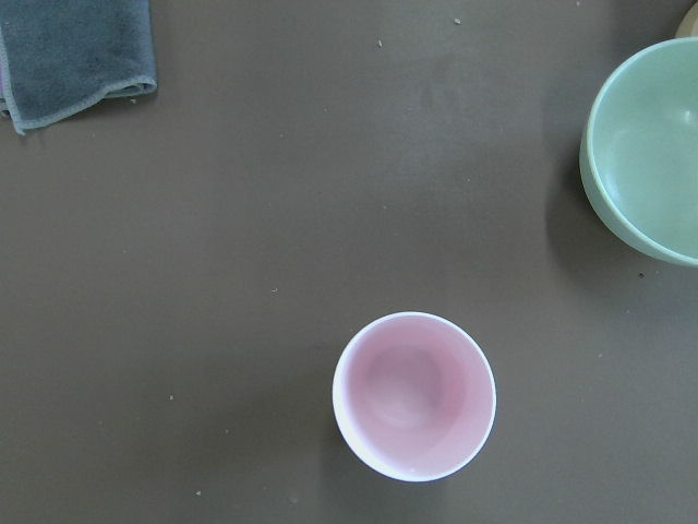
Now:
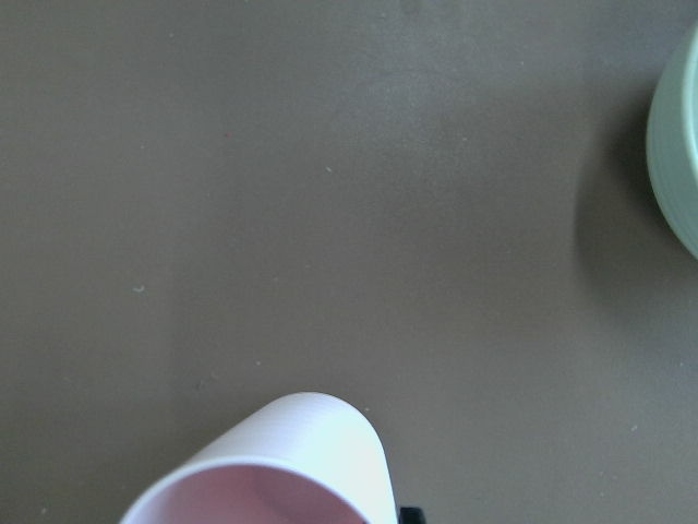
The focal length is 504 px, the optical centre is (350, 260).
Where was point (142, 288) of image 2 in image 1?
[276, 289]
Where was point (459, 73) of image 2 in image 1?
[461, 140]
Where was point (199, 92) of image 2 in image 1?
[301, 167]
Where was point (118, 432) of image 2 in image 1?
[269, 378]
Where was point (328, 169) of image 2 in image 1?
[384, 207]
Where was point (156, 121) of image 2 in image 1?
[277, 188]
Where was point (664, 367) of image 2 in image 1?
[616, 314]
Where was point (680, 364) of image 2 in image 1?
[626, 311]
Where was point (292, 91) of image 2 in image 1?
[358, 161]
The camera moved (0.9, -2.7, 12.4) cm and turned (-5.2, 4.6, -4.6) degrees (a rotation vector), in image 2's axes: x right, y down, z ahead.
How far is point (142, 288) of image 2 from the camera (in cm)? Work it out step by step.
Match in image 1: (276, 289)
Lens distortion: small
Corrected for the turn = (276, 289) rotated by (5.2, -4.6, 4.6) degrees = (234, 236)
Disparity in x = 234 - 142 = 92 px
Pixels from centre = 234 - 350 = -116 px
Depth = (focal length * move right - pixels from centre * move ahead) / disparity = (504 * 0.9 - (-116) * 12.4) / 92 = (453.6 - (-1438.4)) / 92 = 1892 / 92 = 20.6 cm
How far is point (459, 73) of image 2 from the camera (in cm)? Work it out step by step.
Match in image 1: (461, 140)
Lens distortion: small
Corrected for the turn = (461, 140) rotated by (5.2, -4.6, 4.6) degrees = (433, 101)
Disparity in y = 101 - 73 = 28 px
Pixels from centre = 101 - 260 = -159 px
Depth = (focal length * move down - pixels from centre * move ahead) / disparity = (504 * (-2.7) - (-159) * 12.4) / 28 = (-1360.8 - (-1971.6)) / 28 = 610.8 / 28 = 21.8 cm
